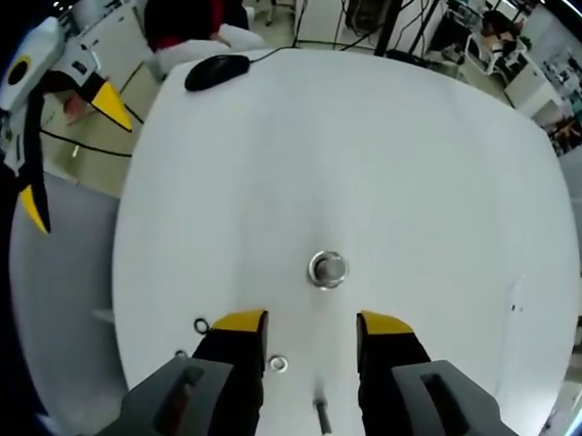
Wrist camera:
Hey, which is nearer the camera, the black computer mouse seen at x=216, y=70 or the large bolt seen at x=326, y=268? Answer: large bolt
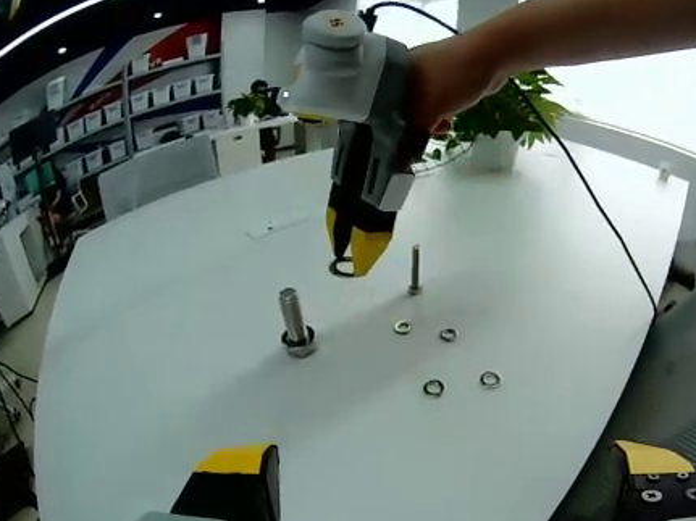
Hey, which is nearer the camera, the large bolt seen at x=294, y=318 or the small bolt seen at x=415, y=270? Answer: large bolt
